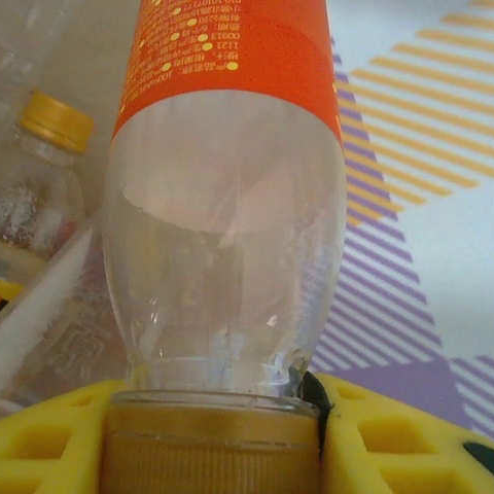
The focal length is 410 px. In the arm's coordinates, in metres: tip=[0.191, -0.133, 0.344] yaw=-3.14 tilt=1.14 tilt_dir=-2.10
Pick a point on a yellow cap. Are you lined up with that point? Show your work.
Yellow cap: pixel (57, 121)
Going straight down, the gripper lands at: (210, 400)
Gap right in the picture ≈ -0.018 m
Gap up in the picture ≈ 0.120 m
Picture right, in the arm's axes = (cos(yaw), sin(yaw)) = (cos(-3.14), sin(-3.14)) = (-1.000, -0.002)
Picture up, in the arm's axes = (-sin(yaw), cos(yaw)) = (0.002, -1.000)
Move = gap right × picture right + gap up × picture up = -0.018 × (-1.000, -0.002) + 0.120 × (0.002, -1.000) = (0.018, -0.120) m
Goal = tip + move = (0.191, -0.133) + (0.018, -0.120) = (0.209, -0.253) m
Length of the move = √(0.018² + (-0.120)²) = 0.121 m
Lined up (within 0.02 m)? 0.121 ≥ 0.02, so no
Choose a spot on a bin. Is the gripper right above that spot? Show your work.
Bin: pixel (91, 57)
Going straight down, the gripper lands at: (210, 400)
Gap right in the picture ≈ -0.001 m
Gap up in the picture ≈ 0.188 m
Picture right, in the arm's axes = (cos(yaw), sin(yaw)) = (cos(-3.14), sin(-3.14)) = (-1.000, -0.002)
Picture up, in the arm's axes = (-sin(yaw), cos(yaw)) = (0.002, -1.000)
Move = gap right × picture right + gap up × picture up = -0.001 × (-1.000, -0.002) + 0.188 × (0.002, -1.000) = (0.001, -0.188) m
Goal = tip + move = (0.191, -0.133) + (0.001, -0.188) = (0.192, -0.321) m
Length of the move = √(0.001² + (-0.188)²) = 0.188 m
Lined up (within 0.02 m)? 0.188 ≥ 0.02, so no
